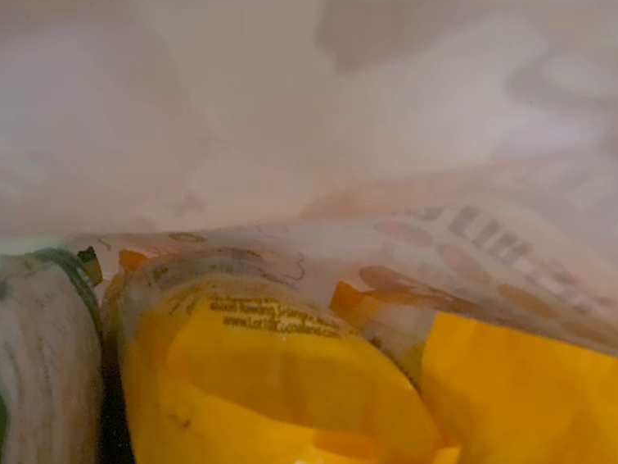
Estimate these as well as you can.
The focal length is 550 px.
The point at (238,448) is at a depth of 0.073 metres.
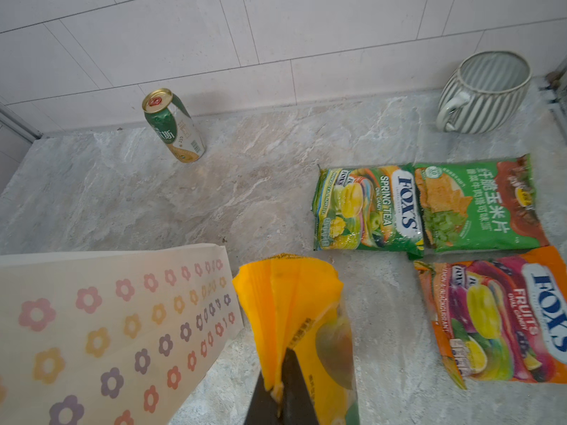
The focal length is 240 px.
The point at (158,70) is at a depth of 0.498 metres.
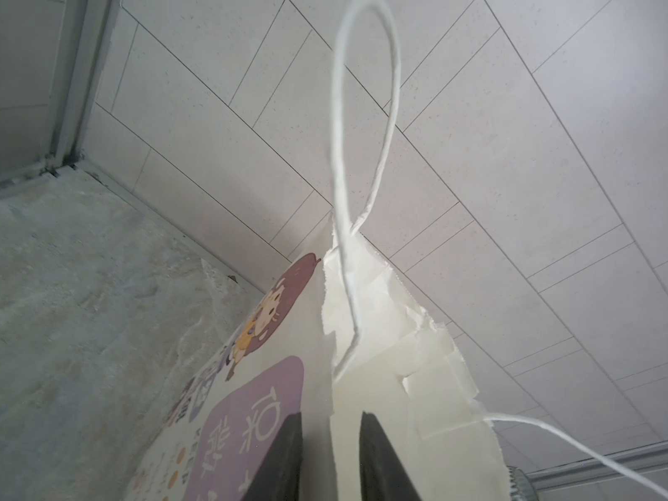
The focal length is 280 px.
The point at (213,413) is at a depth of 0.143 metres.
